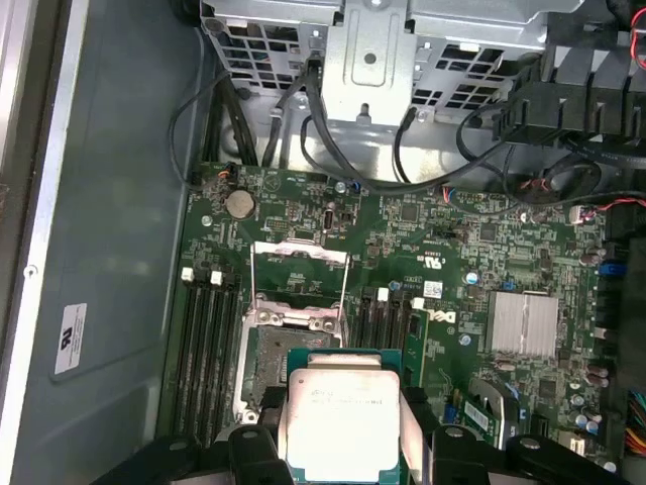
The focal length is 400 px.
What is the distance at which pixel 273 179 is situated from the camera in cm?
29.5

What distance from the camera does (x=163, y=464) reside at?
0.10 meters

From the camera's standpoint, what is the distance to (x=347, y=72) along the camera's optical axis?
0.21m

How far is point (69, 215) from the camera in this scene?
0.534 ft

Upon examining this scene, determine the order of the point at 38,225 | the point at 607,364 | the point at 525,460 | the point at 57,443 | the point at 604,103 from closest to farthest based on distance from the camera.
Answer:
the point at 525,460 < the point at 38,225 < the point at 57,443 < the point at 604,103 < the point at 607,364

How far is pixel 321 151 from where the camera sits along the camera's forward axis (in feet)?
1.01

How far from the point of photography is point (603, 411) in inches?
10.79

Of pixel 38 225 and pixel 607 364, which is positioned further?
pixel 607 364

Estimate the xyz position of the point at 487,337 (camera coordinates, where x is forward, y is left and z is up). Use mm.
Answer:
(280, -117, -64)

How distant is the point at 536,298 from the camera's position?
0.28 metres

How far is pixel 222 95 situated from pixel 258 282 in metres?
0.15

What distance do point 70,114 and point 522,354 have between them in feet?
0.96

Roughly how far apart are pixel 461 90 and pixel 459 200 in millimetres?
76

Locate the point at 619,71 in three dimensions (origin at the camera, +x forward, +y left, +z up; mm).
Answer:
(218, -165, 97)

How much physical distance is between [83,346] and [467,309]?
0.24 meters

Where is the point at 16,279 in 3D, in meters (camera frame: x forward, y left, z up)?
(0.143, 0.109, -0.012)

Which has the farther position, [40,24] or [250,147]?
[250,147]

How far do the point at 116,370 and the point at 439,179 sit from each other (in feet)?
0.78

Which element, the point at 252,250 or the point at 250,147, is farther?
the point at 250,147

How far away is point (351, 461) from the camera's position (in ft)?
0.50

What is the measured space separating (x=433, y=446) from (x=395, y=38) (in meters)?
0.20

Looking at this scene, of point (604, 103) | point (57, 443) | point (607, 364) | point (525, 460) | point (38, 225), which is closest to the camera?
point (525, 460)

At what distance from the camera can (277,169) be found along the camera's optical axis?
0.29 m
